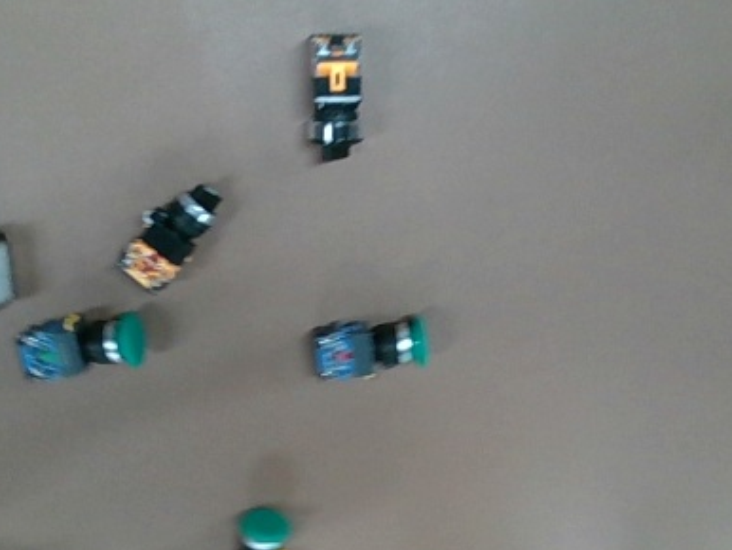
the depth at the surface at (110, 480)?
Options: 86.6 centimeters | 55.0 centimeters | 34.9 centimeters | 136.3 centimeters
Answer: 55.0 centimeters
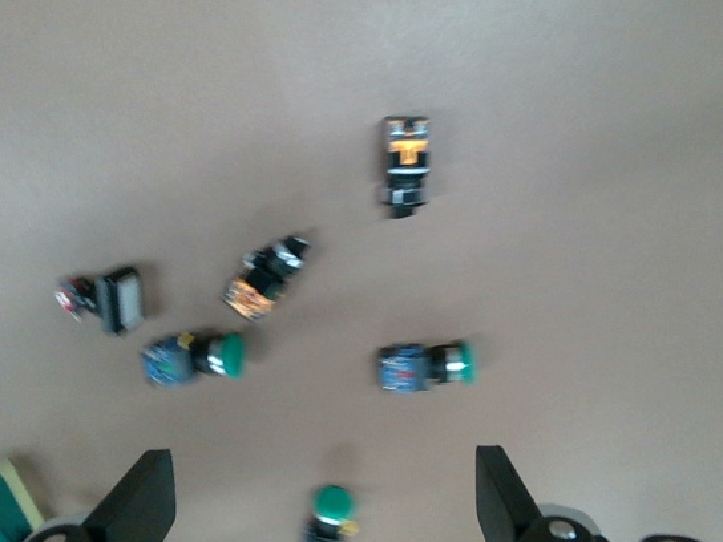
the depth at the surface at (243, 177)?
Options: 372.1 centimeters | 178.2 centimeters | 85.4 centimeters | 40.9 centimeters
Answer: 40.9 centimeters
